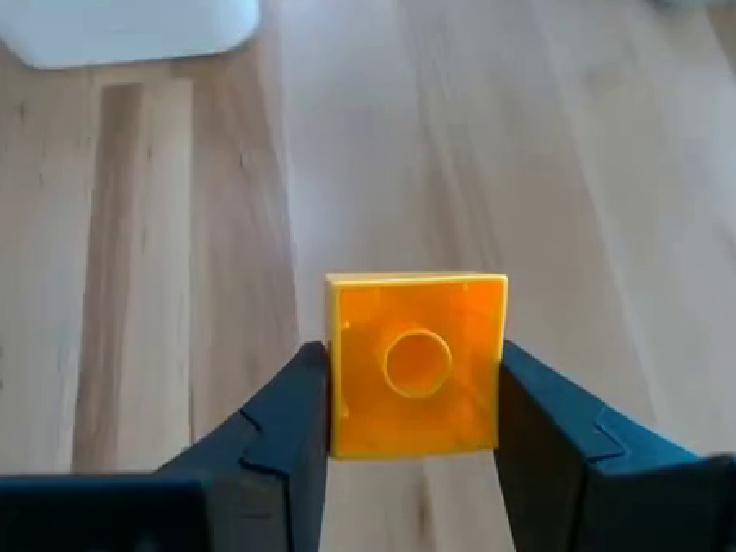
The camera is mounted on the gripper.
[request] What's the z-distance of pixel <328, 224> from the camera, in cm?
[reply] 22.9 centimetres
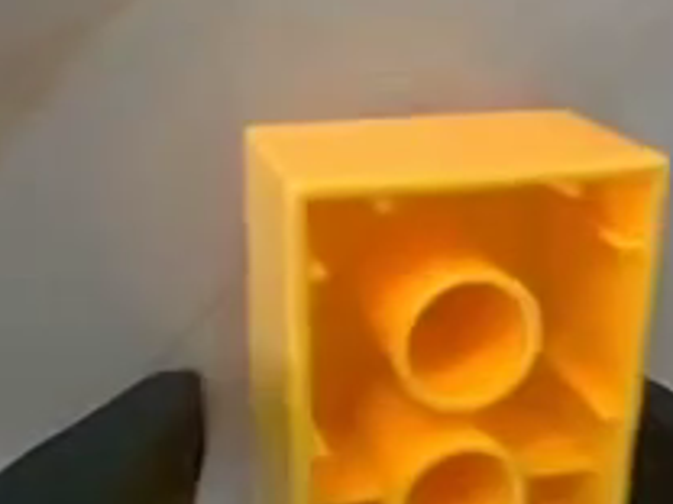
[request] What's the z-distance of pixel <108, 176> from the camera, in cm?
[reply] 10.2 centimetres
